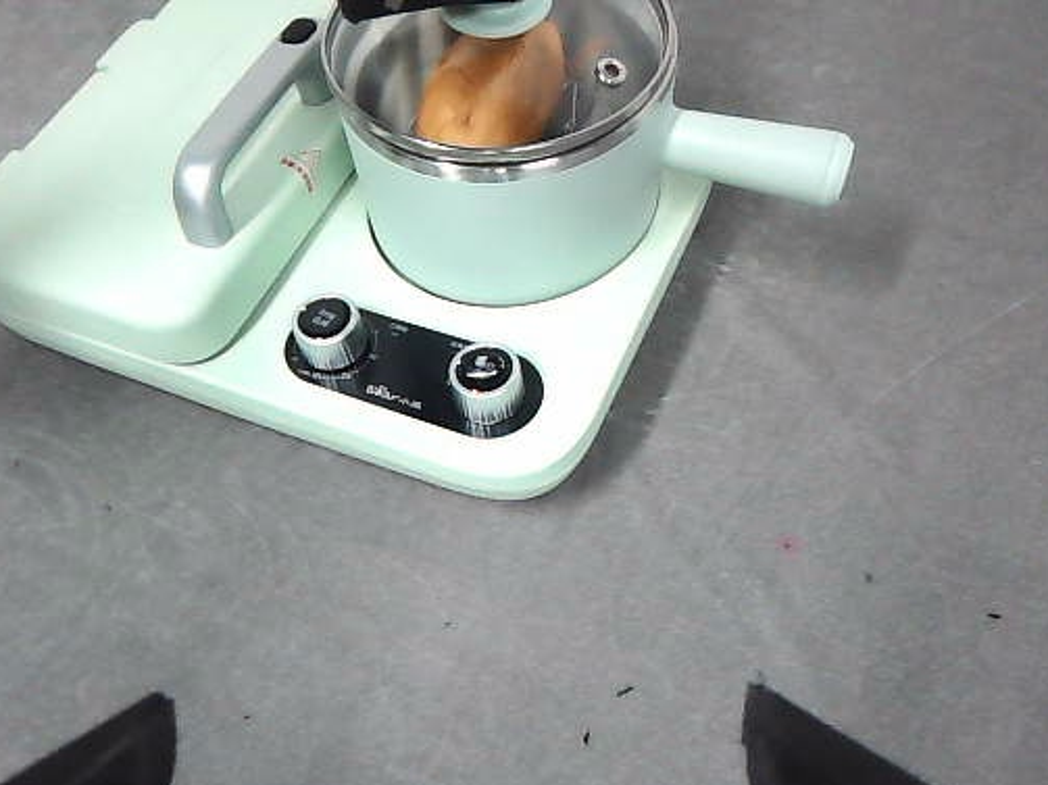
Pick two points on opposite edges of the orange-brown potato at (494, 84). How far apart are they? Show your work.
Real size ≈ 6.3 cm
Endpoints: (428, 84), (561, 84)
Size in pixels = 561 − 428 = 133 px
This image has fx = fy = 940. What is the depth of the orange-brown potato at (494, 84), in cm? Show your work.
Distance from the camera = focal length × real size ÷ size in pixels = 940 × 6.3 ÷ 133 = 44.5 cm
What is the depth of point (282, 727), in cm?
42.9
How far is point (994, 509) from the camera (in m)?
0.439
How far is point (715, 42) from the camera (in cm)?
63.1
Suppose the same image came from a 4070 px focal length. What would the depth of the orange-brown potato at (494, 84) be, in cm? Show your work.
Distance from the camera = focal length × real size ÷ size in pixels = 4070 × 6.3 ÷ 133 = 192.8 cm
